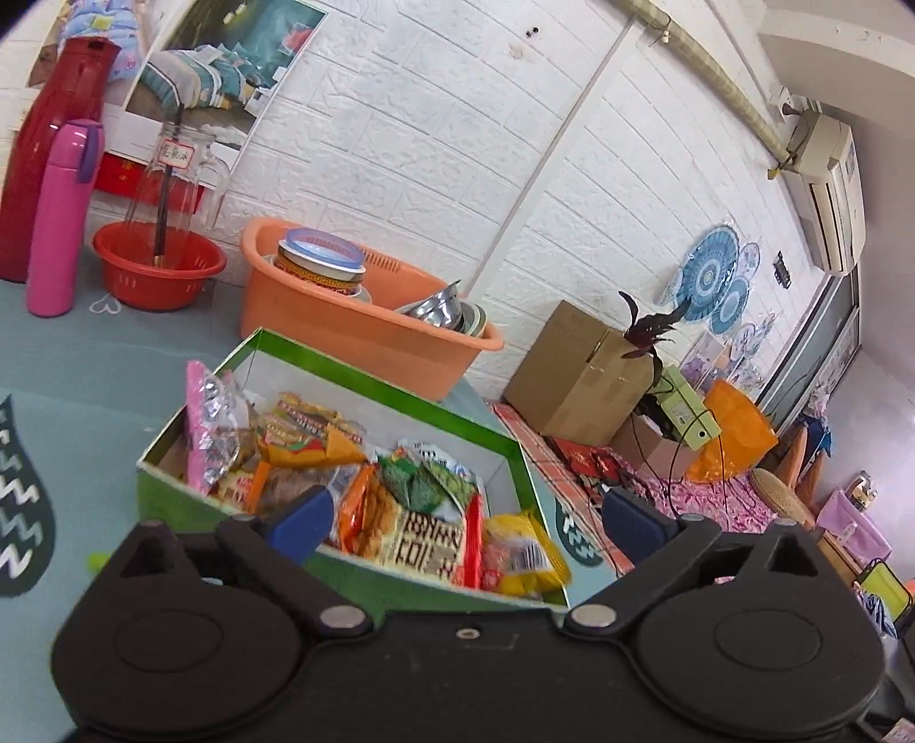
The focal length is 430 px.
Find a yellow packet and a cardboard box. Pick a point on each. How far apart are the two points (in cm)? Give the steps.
Yellow packet: pixel (522, 563), depth ≈ 27.1 cm
Cardboard box: pixel (573, 388), depth ≈ 78.1 cm
Gap in the image plane ≈ 20.1 cm
Depth gap = 78.1 − 27.1 = 51.0 cm
Straight-line distance = √(gap in the image plane² + depth gap²) = √(20.1² + 51.0²) = 54.8 cm
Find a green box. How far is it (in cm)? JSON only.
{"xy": [268, 364], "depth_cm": 35.6}
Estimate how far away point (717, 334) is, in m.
1.204
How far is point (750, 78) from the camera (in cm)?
65.4
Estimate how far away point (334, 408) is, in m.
0.381
